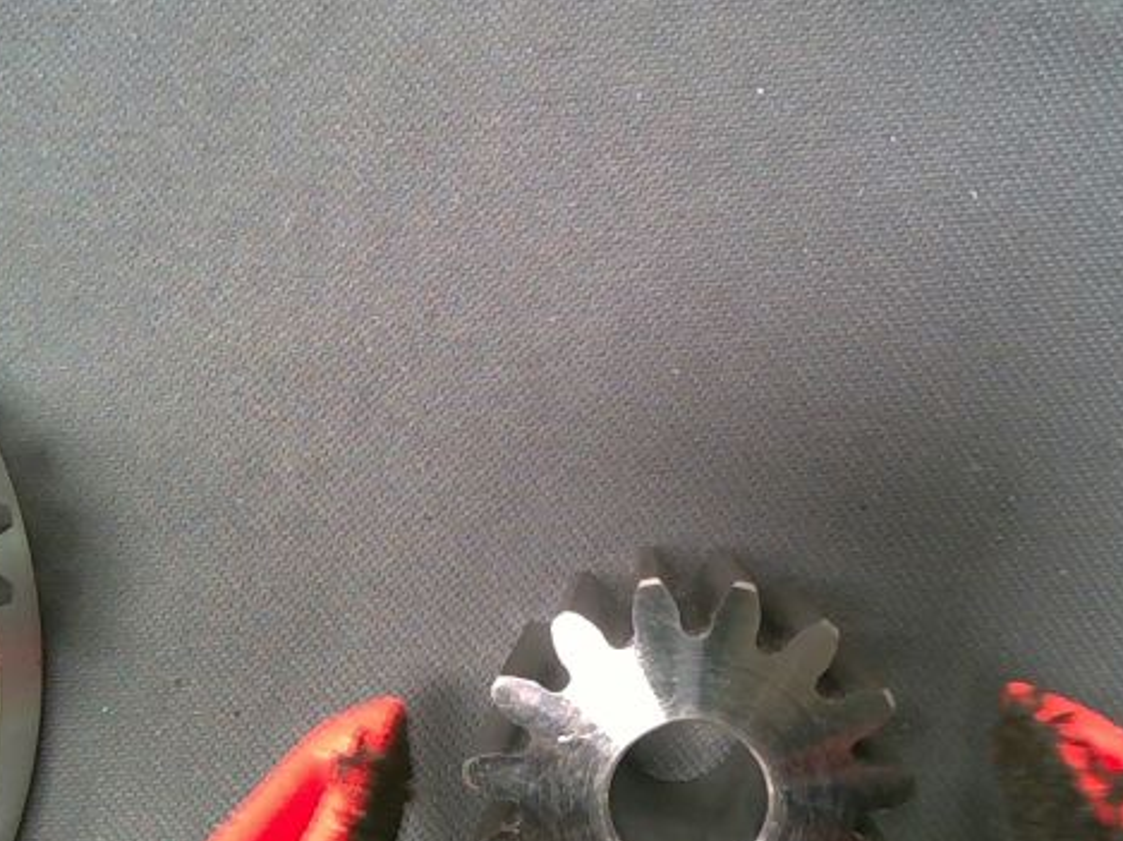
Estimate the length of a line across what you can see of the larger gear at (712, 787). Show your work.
Real span ≈ 3.6 cm
Opposite edges: (498, 821), (874, 762)
Span in pixels = sqrt((874 - 498)^2 + (821 - 762)^2) = 381 px
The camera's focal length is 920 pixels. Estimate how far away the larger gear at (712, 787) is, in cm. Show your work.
Distance from the camera = focal length * real span / span in pixels = 920 * 3.6 / 381 = 8.7 cm
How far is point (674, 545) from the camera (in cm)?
10.8
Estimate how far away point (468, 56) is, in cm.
10.5
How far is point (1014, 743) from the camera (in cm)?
8.5
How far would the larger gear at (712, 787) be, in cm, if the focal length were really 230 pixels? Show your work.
Distance from the camera = focal length * real span / span in pixels = 230 * 3.6 / 381 = 2.2 cm
